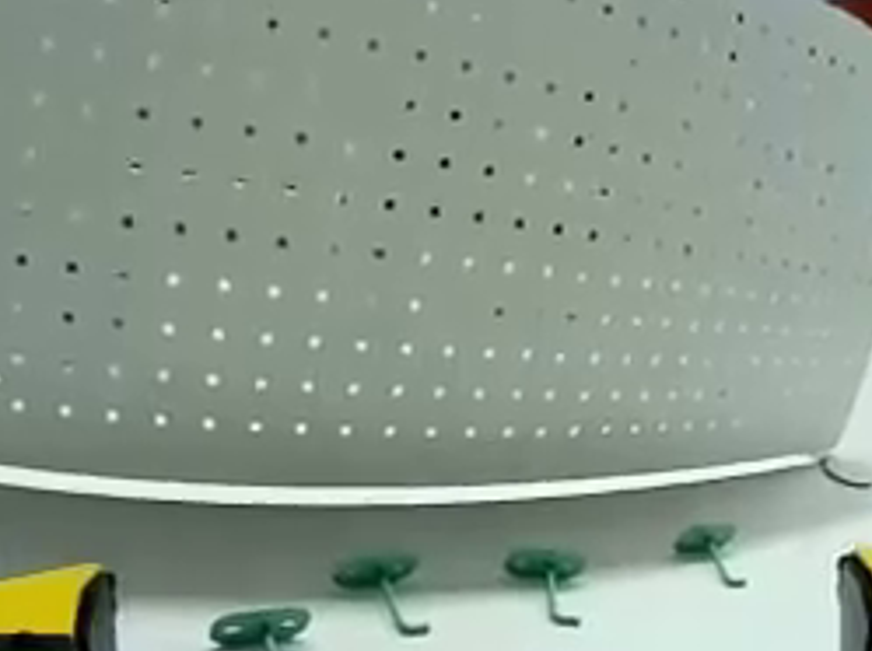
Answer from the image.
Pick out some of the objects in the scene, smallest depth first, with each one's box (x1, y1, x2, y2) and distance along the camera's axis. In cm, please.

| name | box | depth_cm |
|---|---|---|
| green hook | [333, 553, 431, 637] | 33.6 |
| green hook | [504, 550, 585, 626] | 37.1 |

